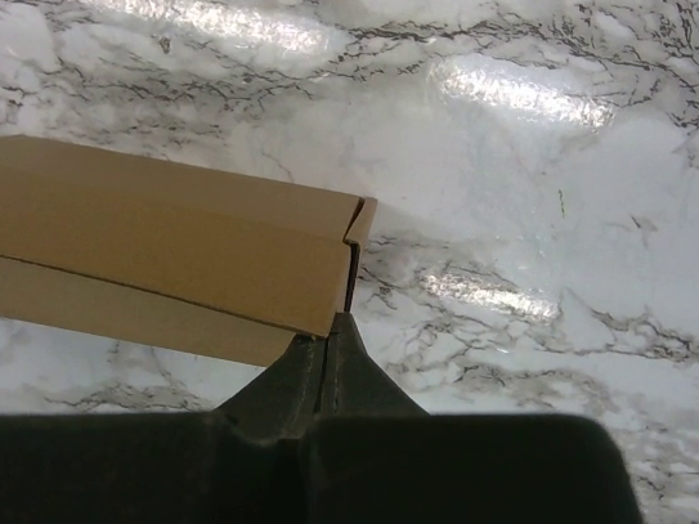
Which is closest to the camera between pixel x=510, y=398 and pixel x=294, y=36?
pixel x=294, y=36
distance from camera to pixel x=531, y=115?
23.1 cm
Does pixel x=146, y=95 lie beyond 40 cm of the camera?
nope
Tell me how far it is between pixel x=131, y=258 and pixel x=119, y=155.
10.3 cm
